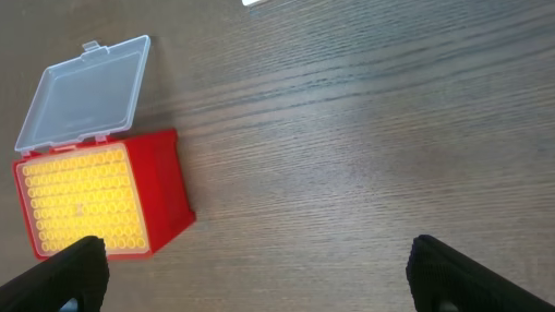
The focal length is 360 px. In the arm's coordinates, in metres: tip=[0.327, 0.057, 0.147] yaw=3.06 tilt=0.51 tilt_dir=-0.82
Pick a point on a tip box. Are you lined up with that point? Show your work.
Tip box: at (101, 200)
Going straight down, the gripper lands at: (350, 147)
Offset right in the image ≈ -0.169 m
Offset up in the image ≈ -0.046 m
Image right, in the arm's axes = (cos(yaw), sin(yaw)) = (cos(3.06), sin(3.06)) = (-0.997, 0.082)
Image up, in the arm's axes = (-sin(yaw), cos(yaw)) = (-0.082, -0.997)
Move = offset right * image right + offset up * image up = -0.169 * (-0.997, 0.082) + (-0.046) * (-0.082, -0.997) = (0.172, 0.032) m
Goal = tip + move = (0.327, 0.057) + (0.172, 0.032) = (0.499, 0.089) m
Length of the move = sqrt(0.172^2 + 0.032^2) = 0.175 m
Lined up (within 0.02 m)? 0.175 >= 0.02, so no
